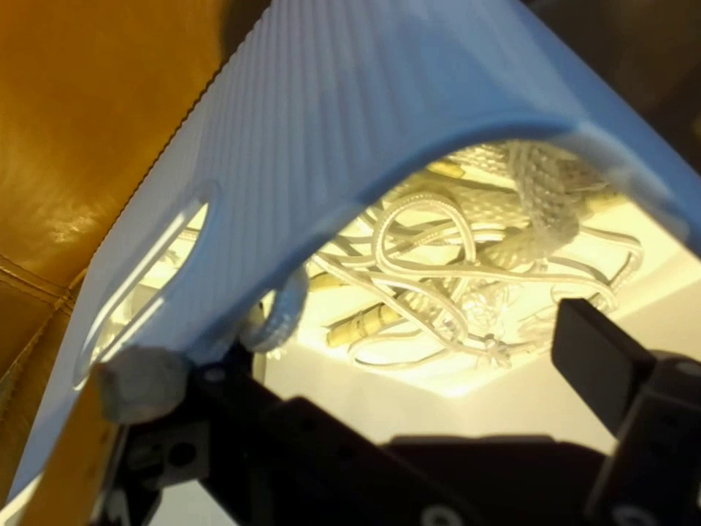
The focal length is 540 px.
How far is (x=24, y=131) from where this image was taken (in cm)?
26.7

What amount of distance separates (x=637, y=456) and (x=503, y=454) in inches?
0.80

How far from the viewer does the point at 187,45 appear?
24.8 cm

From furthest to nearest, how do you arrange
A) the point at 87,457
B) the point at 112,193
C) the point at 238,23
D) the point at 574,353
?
the point at 112,193
the point at 238,23
the point at 574,353
the point at 87,457

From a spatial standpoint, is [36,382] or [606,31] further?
[36,382]

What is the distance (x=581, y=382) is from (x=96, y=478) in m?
0.124

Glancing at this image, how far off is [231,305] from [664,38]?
266 mm

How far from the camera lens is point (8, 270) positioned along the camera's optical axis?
0.298 metres

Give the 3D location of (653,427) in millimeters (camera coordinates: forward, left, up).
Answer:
(94, -51, -28)

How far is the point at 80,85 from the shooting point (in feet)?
0.839

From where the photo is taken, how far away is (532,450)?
0.316ft

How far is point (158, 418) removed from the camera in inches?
4.15

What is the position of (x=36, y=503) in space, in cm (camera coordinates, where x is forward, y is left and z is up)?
(7.8, 4.7, -3.6)

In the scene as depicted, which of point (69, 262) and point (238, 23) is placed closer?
point (238, 23)

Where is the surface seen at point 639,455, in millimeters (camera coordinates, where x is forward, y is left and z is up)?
(85, -44, -29)

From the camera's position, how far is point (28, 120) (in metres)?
0.264

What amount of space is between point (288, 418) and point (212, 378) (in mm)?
27

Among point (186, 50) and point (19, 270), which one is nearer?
point (186, 50)

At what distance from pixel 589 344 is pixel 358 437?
0.279 feet

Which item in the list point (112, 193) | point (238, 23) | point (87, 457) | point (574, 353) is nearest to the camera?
point (87, 457)

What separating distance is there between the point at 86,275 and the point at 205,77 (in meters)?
0.134

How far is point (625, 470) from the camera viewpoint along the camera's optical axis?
80 millimetres

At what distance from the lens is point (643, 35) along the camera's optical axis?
0.879 ft
